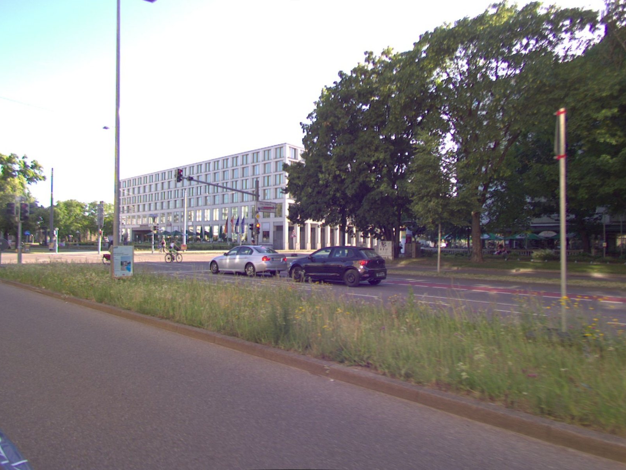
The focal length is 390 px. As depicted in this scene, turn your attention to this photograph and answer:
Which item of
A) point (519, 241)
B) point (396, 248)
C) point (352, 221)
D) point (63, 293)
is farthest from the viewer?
point (519, 241)

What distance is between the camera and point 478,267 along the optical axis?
24015 mm

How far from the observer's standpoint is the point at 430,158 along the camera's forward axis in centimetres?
2070

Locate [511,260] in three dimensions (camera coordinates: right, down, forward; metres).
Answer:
(14.45, 1.77, 29.08)

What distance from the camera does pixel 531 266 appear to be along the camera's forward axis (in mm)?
23356

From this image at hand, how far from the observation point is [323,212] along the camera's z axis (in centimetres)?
2829

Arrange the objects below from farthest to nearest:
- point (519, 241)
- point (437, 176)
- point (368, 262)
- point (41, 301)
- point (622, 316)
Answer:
1. point (519, 241)
2. point (437, 176)
3. point (368, 262)
4. point (41, 301)
5. point (622, 316)

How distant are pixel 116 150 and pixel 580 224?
45163 millimetres

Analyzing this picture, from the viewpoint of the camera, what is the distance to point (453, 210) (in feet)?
67.7

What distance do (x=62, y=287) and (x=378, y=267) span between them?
9778 millimetres

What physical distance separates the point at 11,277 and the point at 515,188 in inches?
1230

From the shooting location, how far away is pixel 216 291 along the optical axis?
28.3ft

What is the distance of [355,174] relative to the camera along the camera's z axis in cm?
2594

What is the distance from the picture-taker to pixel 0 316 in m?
7.30

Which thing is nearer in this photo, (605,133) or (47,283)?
(47,283)

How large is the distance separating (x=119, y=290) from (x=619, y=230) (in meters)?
60.2

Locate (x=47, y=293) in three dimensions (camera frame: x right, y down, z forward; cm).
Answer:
(-698, 149, 1003)

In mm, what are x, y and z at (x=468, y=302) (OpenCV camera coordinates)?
(3761, 1601, 9641)

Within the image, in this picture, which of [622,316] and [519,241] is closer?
[622,316]

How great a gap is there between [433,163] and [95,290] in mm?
16621

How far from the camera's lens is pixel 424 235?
64.1 meters

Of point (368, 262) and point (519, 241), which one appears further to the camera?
point (519, 241)

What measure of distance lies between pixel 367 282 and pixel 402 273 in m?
6.21
